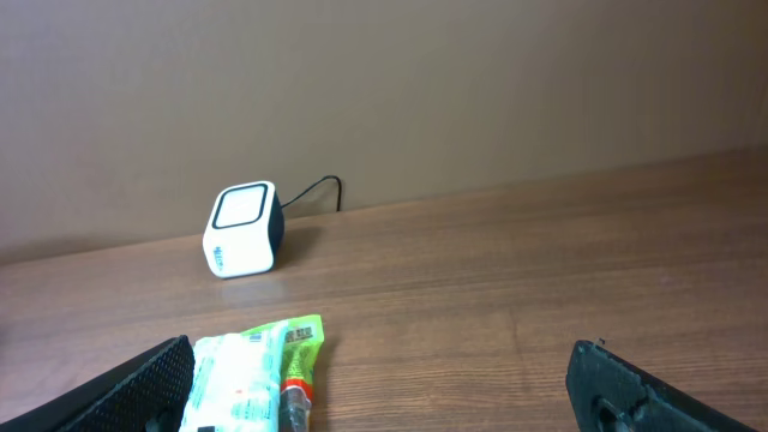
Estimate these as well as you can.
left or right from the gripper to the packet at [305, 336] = Left.
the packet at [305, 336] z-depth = 35 centimeters.
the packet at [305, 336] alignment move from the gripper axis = Left: 7 centimeters / down: 17 centimeters.
